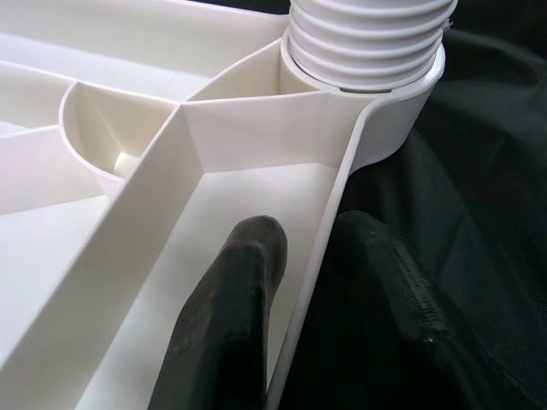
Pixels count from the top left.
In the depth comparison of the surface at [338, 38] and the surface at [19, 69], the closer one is the surface at [338, 38].
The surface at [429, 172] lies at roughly 0.130 m from the camera.
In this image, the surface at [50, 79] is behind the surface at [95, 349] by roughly 0.029 m.
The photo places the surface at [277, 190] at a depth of 0.131 m.
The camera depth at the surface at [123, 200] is 0.110 m.
